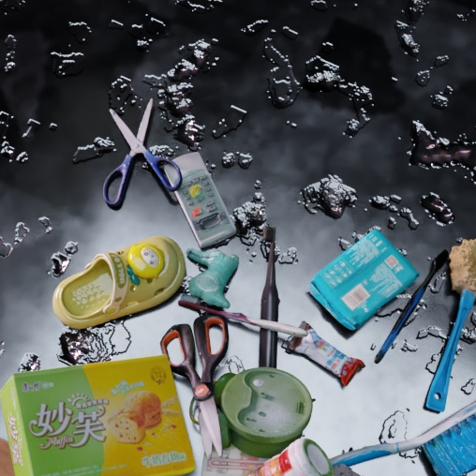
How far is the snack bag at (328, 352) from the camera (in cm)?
115.7
